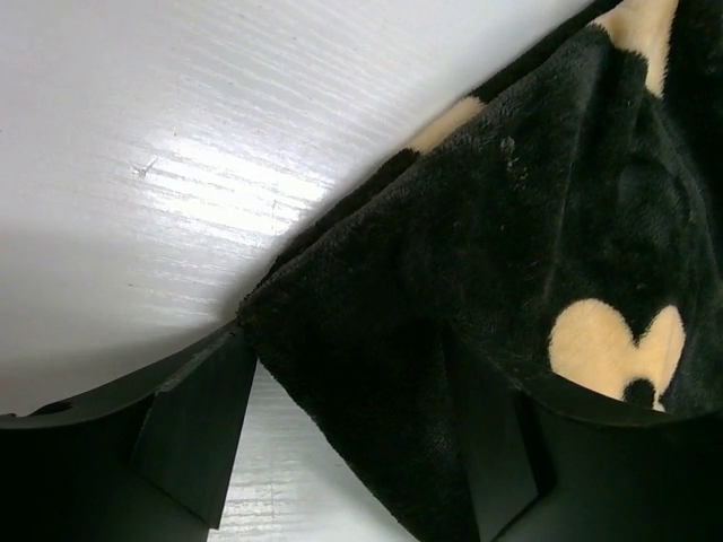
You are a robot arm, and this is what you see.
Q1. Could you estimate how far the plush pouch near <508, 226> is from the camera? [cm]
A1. 16.3 centimeters.

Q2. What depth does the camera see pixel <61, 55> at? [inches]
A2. 4.6 inches.

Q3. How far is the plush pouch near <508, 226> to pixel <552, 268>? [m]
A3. 0.030 meters.

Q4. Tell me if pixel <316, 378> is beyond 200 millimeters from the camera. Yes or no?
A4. No.

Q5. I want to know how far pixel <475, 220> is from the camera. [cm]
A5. 15.4 centimeters.

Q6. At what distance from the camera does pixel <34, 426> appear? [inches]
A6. 2.2 inches.

